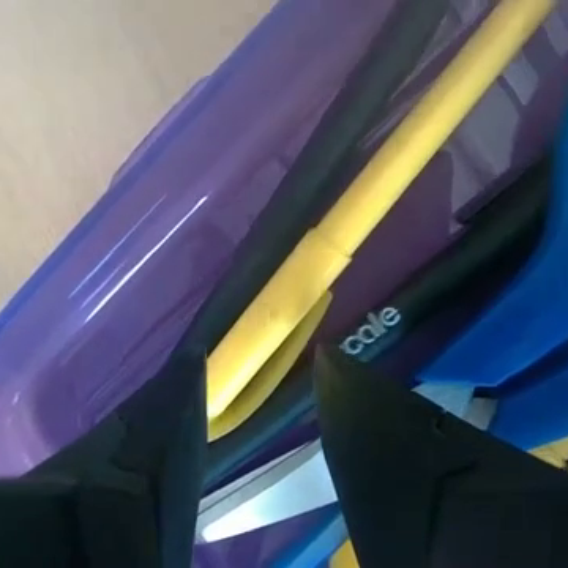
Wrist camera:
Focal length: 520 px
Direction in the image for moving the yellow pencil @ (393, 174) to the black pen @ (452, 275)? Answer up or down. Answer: Down.
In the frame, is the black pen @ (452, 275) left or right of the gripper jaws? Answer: Right.
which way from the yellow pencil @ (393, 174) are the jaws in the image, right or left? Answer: Left.
